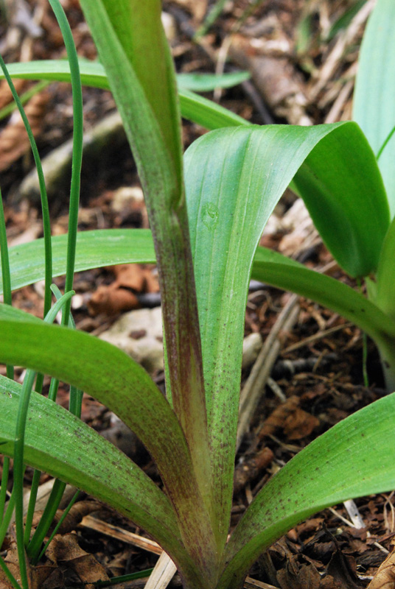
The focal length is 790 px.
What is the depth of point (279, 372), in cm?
33.0
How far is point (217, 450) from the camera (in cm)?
22.1
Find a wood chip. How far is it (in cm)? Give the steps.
Location: (121, 534)
Opposite edges: (82, 519), (162, 551)
Apparent size = sqrt((162 - 82)^2 + (551 - 519)^2) = 86 px
True size: about 2.8 cm
Distance from the camera = focal length * true size / apparent size = 790 * 2.8 / 86 = 25.7 cm
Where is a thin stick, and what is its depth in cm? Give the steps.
Location: (264, 367)
Opposite edges: (237, 448), (295, 294)
Apparent size = sqrt((295 - 237)^2 + (448 - 294)^2) = 165 px
True size: about 6.8 cm
Distance from the camera = focal length * true size / apparent size = 790 * 6.8 / 165 = 32.6 cm
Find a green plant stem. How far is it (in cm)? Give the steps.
Location: (45, 521)
Opposite edges: (31, 562), (61, 481)
Apparent size = sqrt((61 - 31)^2 + (562 - 481)^2) = 86 px
True size: about 2.5 cm
Distance from the camera = focal length * true size / apparent size = 790 * 2.5 / 86 = 23.0 cm
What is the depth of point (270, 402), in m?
0.315
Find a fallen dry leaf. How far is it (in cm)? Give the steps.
Location: (123, 289)
Opposite edges: (89, 311), (151, 272)
Apparent size = sqrt((151 - 89)^2 + (311 - 272)^2) = 73 px
True size: about 3.8 cm
Distance from the camera = focal length * true size / apparent size = 790 * 3.8 / 73 = 41.1 cm
